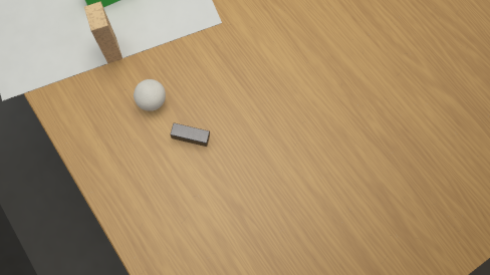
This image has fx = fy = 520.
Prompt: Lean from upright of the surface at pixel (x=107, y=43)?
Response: 0°.

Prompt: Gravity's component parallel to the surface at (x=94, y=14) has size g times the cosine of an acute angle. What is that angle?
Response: 90°.

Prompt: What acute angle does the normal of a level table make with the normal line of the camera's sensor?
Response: 15°.

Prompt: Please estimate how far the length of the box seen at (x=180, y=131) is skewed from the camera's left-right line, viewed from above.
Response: 13°.

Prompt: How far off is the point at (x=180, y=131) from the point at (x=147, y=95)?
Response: 7.4 centimeters.

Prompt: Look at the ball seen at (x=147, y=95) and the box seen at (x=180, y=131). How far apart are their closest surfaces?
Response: 3.3 centimeters.

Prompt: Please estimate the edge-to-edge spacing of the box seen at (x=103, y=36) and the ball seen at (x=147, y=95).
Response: 6.2 centimeters.

